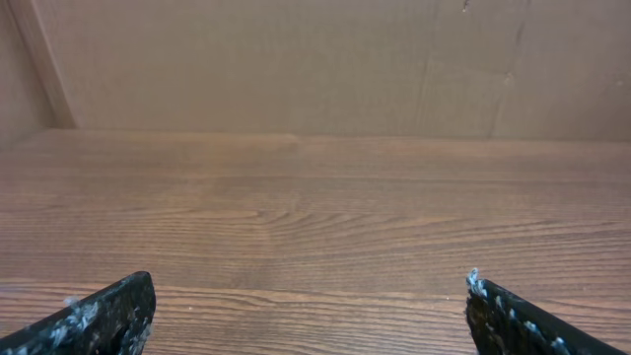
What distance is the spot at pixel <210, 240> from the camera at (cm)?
35.9

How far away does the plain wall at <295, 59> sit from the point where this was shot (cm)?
56.1

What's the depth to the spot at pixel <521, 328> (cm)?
7.2

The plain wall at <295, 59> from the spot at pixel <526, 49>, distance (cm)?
39.5

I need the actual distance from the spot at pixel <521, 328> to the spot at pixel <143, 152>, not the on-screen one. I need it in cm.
59.3

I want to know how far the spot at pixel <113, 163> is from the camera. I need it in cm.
51.6

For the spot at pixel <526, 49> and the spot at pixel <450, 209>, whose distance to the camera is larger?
spot at pixel <526, 49>

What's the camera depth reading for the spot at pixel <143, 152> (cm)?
54.9

